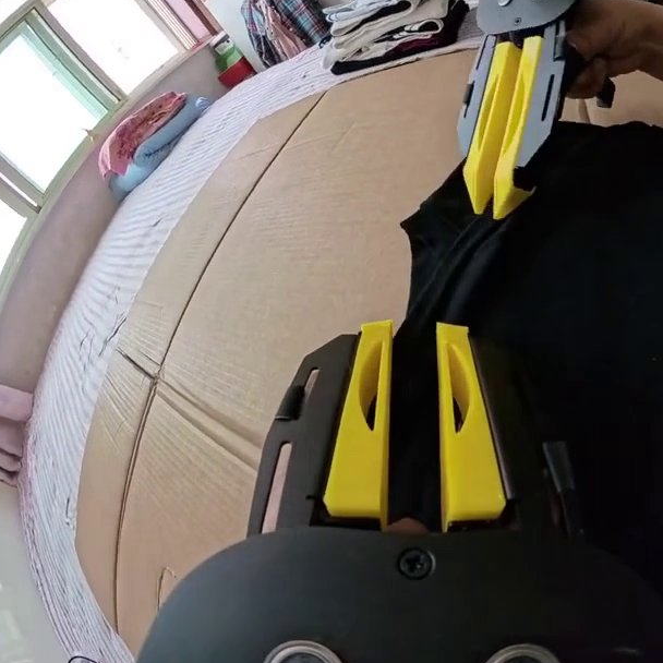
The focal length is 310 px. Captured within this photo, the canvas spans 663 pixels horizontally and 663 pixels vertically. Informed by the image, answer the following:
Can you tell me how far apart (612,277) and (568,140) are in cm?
15.4

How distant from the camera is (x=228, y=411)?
0.333 meters

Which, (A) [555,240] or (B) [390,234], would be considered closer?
(A) [555,240]

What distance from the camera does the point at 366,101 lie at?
0.482 m

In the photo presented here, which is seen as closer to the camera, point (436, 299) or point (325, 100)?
point (436, 299)

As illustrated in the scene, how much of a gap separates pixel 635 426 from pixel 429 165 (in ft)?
1.085

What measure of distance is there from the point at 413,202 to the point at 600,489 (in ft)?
0.998

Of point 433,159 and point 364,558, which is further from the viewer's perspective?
point 433,159

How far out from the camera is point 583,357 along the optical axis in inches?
5.85

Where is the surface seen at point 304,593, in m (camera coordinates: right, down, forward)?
(-0.008, 0.047, 0.045)

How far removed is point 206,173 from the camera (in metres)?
0.855

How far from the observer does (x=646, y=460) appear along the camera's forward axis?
0.107 meters

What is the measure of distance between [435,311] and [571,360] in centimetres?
10.4

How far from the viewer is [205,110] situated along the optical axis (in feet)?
5.437

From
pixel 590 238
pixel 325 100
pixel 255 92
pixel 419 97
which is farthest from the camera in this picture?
pixel 255 92

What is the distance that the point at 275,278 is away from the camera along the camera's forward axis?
0.378 metres

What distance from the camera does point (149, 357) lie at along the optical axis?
508 millimetres

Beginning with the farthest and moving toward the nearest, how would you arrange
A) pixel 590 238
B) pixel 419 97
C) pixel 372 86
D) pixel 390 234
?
pixel 372 86 → pixel 419 97 → pixel 390 234 → pixel 590 238

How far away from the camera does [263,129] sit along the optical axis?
72.3cm

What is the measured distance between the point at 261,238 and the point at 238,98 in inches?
54.81

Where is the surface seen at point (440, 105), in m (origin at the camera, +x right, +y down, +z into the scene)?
(0.141, -0.335, 0.358)

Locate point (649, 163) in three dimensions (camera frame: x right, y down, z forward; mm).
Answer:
(255, -146, 137)

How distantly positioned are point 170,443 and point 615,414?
473 millimetres
